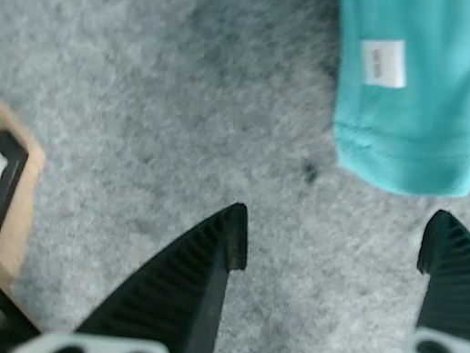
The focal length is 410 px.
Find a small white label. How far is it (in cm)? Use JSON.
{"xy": [383, 64], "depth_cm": 15.5}
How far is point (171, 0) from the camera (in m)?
0.16
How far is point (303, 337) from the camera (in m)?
0.19
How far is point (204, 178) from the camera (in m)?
0.17
